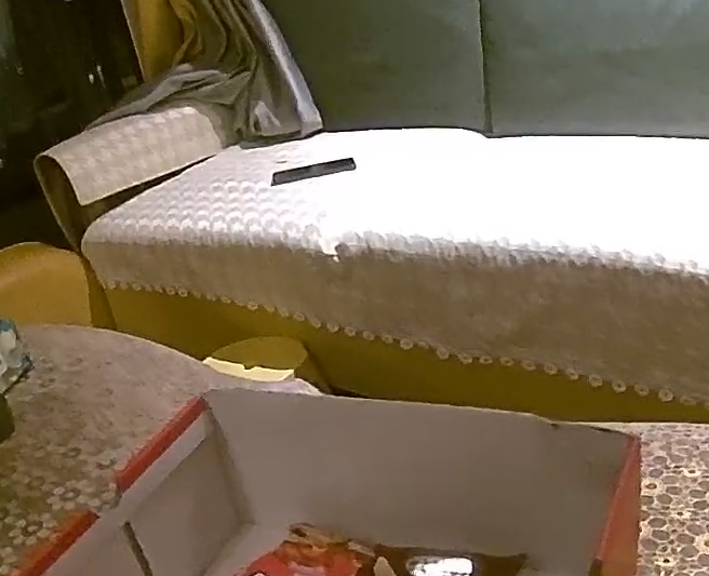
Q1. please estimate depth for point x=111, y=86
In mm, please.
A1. about 2172mm

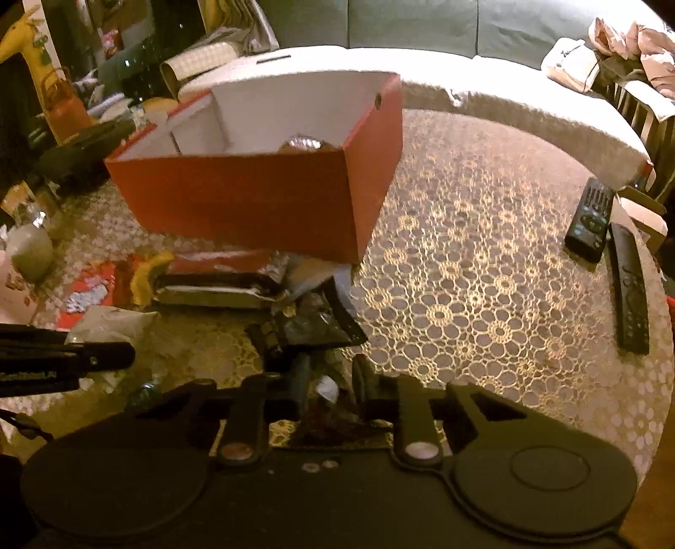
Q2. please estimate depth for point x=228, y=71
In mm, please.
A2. about 1179mm

